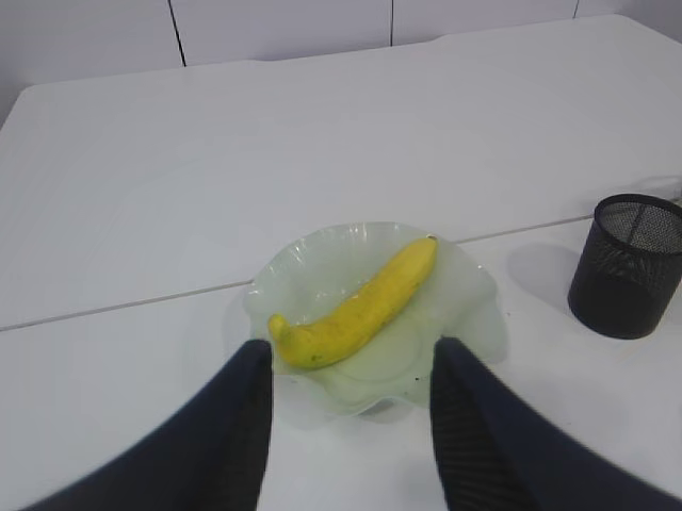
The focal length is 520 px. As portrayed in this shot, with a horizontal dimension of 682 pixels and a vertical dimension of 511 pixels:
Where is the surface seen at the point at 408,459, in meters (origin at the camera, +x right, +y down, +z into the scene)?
(0.050, 0.167, 0.396)

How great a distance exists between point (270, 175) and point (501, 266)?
1.067ft

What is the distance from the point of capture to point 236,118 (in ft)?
2.714

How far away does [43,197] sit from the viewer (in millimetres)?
679

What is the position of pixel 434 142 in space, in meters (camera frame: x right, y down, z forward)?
(0.133, -0.137, 0.752)

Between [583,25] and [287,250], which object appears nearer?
[287,250]

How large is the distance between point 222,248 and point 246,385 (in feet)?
1.677

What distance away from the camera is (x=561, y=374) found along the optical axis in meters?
0.448

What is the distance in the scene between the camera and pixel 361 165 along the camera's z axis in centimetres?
71.3

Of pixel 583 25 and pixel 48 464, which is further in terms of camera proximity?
pixel 583 25

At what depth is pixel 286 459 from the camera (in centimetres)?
40.0

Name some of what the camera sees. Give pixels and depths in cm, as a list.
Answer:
- banana (357, 309): 46.5 cm
- plate (469, 289): 47.2 cm

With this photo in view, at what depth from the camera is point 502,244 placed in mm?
578

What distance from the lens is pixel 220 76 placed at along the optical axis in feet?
3.126

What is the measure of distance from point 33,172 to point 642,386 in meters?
0.759

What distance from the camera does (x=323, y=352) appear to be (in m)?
0.430

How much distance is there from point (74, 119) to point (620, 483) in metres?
0.929

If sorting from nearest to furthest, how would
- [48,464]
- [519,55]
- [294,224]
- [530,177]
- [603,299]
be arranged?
[48,464] < [603,299] < [294,224] < [530,177] < [519,55]
